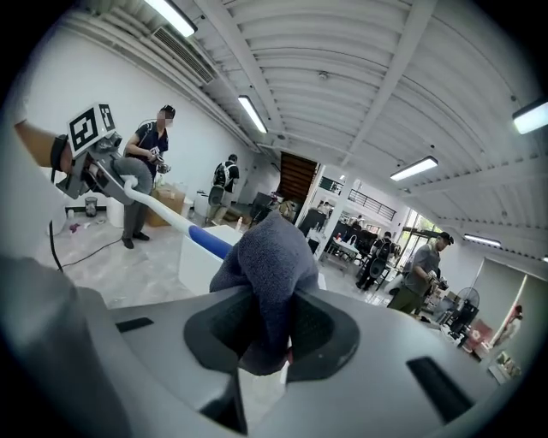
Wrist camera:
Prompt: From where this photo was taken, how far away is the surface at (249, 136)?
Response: The camera is 343.1 cm from the surface at (249, 136).

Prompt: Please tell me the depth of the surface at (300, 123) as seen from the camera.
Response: It's about 238.8 cm away.

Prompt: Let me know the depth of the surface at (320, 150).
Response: The surface at (320, 150) sits about 318.6 cm away.

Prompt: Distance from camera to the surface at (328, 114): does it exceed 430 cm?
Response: no

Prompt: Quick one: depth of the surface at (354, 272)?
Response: Roughly 357.3 cm.

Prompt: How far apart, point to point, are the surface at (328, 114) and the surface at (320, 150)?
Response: Straight line: 143.2 cm.

